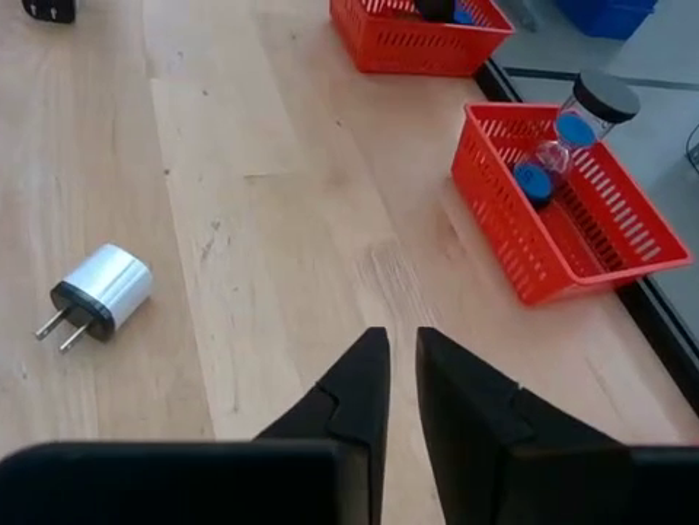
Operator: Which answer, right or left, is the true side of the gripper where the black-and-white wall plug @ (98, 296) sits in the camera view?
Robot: left
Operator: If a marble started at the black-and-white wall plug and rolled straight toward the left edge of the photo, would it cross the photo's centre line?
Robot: no
